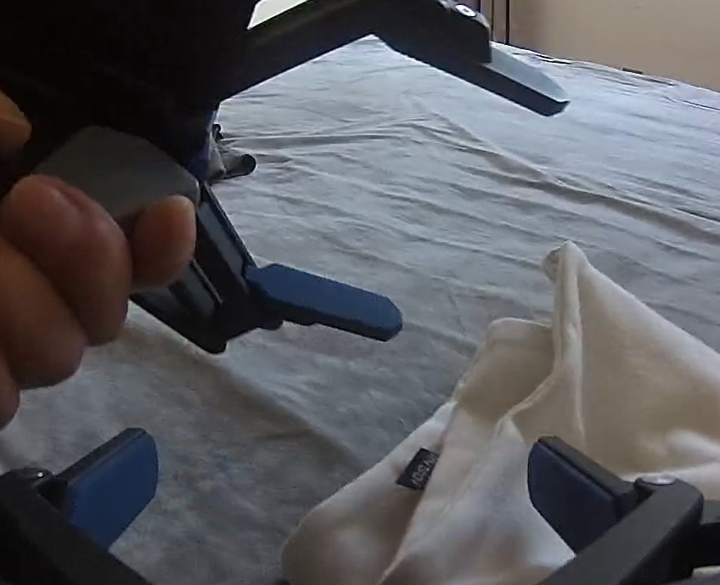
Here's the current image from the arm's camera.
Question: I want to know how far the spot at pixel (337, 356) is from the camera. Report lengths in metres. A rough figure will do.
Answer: about 0.33 metres

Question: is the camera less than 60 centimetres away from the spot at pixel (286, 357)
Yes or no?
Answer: yes

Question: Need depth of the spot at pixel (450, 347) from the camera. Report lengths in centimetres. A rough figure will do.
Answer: about 34 centimetres

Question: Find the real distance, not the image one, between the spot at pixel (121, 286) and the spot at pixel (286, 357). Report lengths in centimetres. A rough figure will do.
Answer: about 21 centimetres

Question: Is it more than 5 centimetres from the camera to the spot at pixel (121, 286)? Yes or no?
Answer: yes

